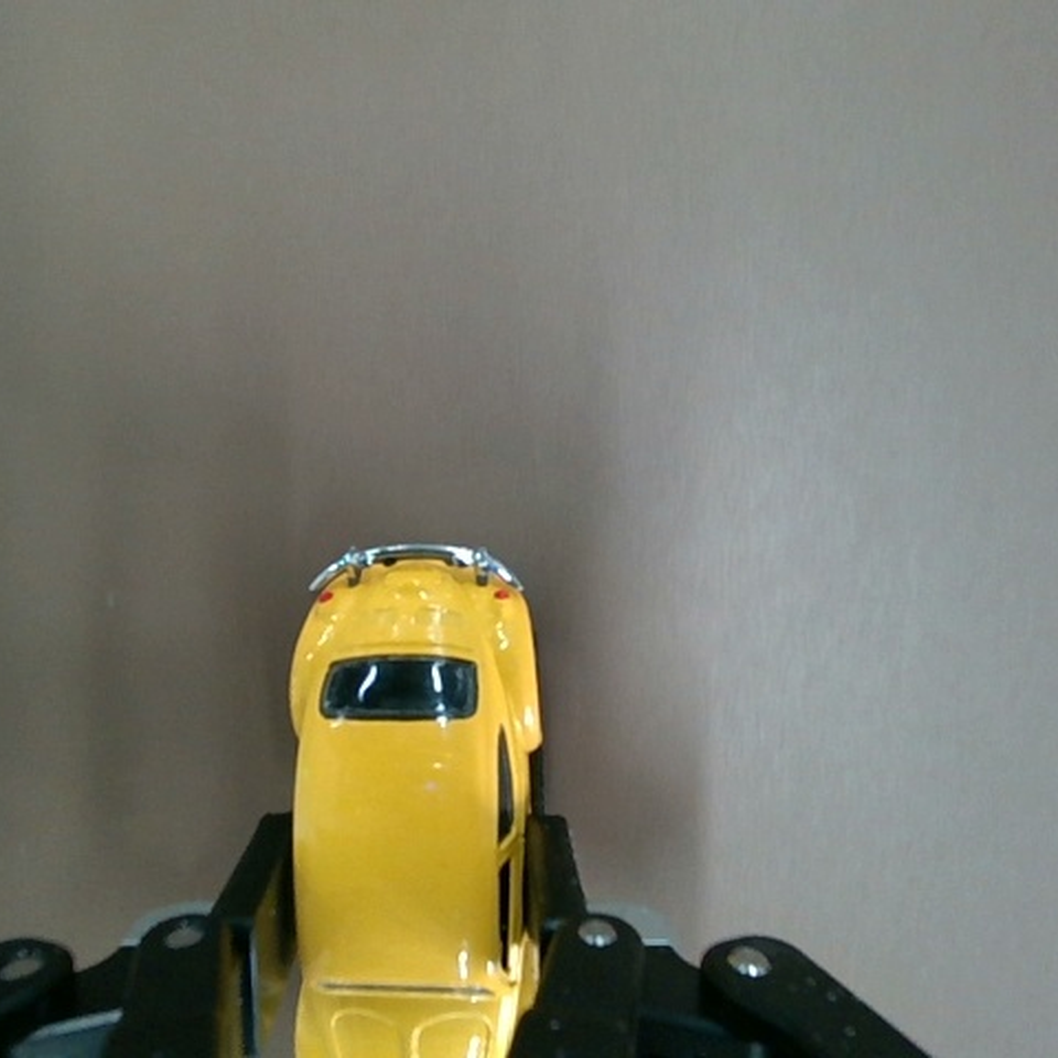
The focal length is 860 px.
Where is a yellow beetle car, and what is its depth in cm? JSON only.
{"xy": [417, 717], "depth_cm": 14.0}
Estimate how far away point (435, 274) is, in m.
0.169
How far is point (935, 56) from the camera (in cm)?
15.7
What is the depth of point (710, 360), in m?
0.163
